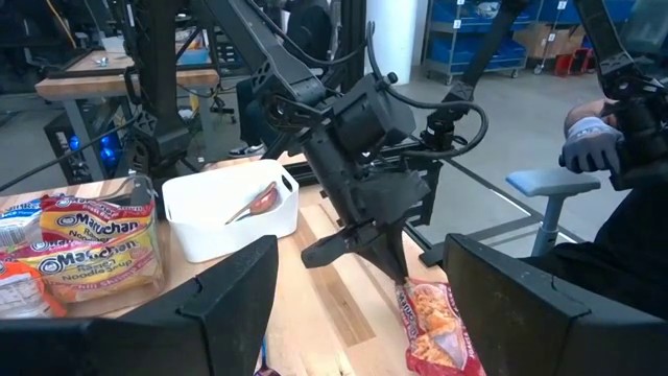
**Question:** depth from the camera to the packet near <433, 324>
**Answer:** That's 362 mm.

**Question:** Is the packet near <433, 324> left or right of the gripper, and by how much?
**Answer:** Should be 94 mm to the right.

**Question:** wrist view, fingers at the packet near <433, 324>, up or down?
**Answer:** I'd say down.

